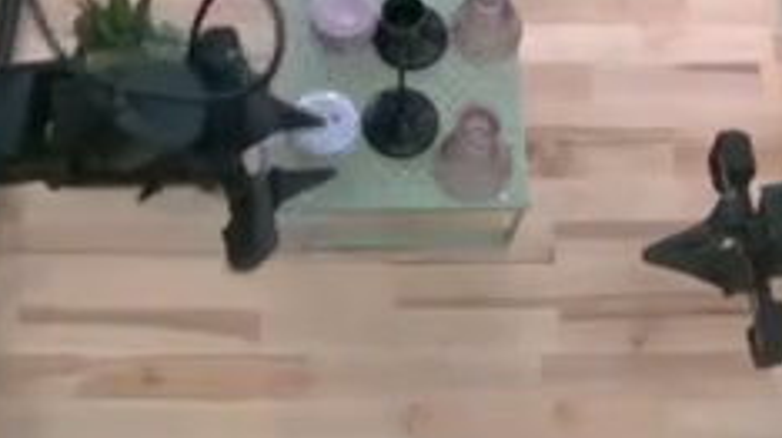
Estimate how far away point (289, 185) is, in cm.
79.0
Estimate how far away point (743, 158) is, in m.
0.878
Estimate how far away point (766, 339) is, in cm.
80.9
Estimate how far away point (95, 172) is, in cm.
72.7
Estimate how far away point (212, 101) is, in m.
0.741
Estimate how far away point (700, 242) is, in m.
0.878
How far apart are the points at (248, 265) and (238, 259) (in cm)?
1.3
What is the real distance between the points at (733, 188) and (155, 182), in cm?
47.7
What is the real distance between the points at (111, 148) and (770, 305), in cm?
50.9
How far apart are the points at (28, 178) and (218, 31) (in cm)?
18.5
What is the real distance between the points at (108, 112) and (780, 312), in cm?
52.5
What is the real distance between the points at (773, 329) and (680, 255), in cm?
9.2
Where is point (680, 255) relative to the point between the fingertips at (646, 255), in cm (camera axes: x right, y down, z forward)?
2.4, -0.2, -1.3
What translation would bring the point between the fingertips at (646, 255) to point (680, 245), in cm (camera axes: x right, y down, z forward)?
2.6, -0.9, -0.6
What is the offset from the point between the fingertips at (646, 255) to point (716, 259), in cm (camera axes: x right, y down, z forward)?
5.1, -0.1, -2.4
